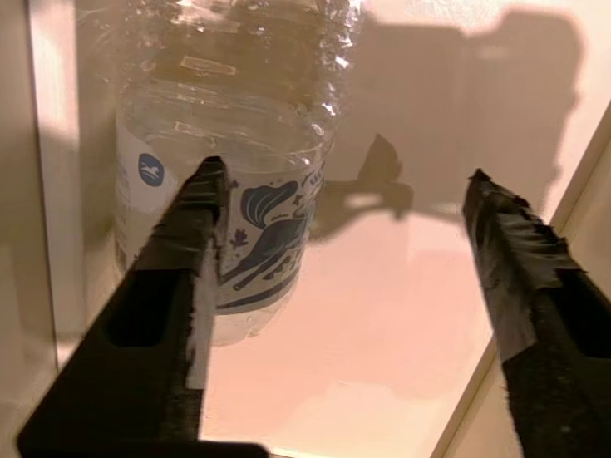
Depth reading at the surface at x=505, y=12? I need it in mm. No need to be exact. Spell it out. One hundred ninety-five millimetres
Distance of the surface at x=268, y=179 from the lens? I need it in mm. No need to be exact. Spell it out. One hundred fifty-nine millimetres
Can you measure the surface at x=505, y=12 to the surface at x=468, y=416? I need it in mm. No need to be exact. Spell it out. Two hundred twenty-six millimetres
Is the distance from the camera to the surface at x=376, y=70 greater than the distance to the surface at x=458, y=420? No
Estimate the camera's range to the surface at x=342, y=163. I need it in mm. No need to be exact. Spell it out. Two hundred twenty-eight millimetres
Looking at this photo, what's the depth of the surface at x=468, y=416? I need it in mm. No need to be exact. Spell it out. Three hundred seventeen millimetres
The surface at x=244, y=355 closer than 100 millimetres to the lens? No
